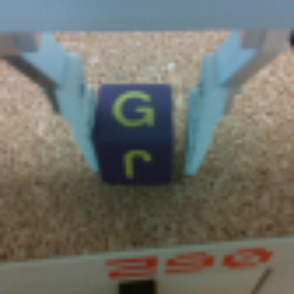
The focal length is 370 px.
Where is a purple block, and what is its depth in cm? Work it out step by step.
Location: (134, 134)
Opposite edges: (96, 134), (169, 134)
Size in the image = 169 - 96 = 73 px
Actual size ≈ 3.5 cm
Distance = focal length * actual size / size in the image = 370 * 3.5 / 73 = 17.7 cm
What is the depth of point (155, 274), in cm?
19.3
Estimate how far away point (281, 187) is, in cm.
18.2
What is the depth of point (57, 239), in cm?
16.8
